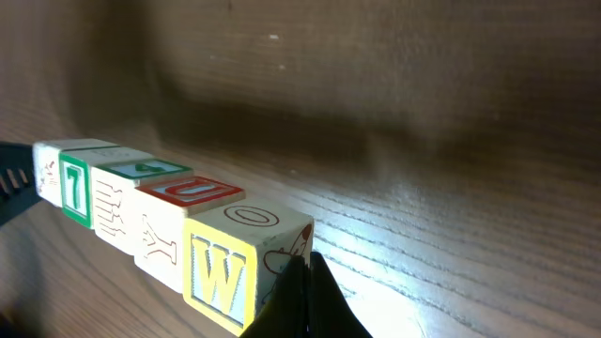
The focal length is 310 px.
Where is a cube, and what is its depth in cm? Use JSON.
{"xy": [245, 236], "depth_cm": 8.7}
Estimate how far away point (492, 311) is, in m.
0.132
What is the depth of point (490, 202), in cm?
12.9
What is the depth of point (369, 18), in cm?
14.6
